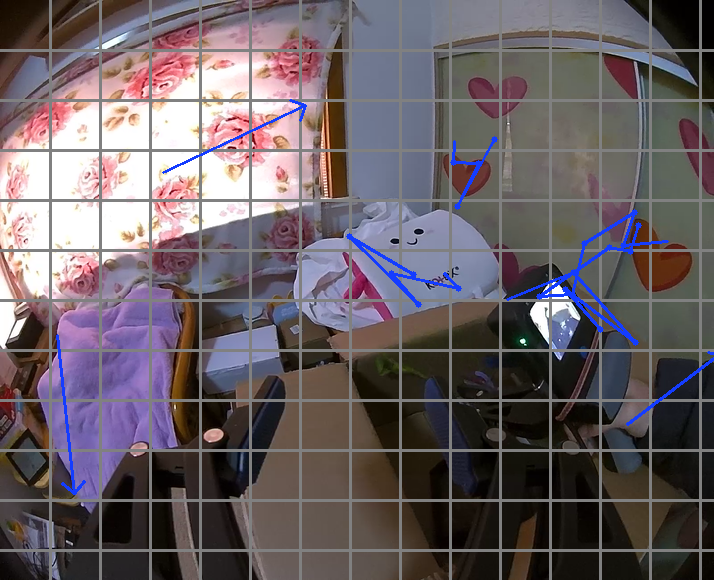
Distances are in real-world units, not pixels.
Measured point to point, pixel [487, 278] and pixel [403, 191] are 531 mm apart.
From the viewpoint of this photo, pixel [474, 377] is 441 mm away.
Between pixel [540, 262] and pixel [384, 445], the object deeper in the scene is pixel [540, 262].
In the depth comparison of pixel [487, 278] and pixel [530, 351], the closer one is pixel [530, 351].
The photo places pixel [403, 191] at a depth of 996 mm.
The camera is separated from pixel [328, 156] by 811 mm.
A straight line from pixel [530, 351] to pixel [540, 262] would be 715 mm long.
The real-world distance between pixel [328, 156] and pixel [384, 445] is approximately 844 mm.
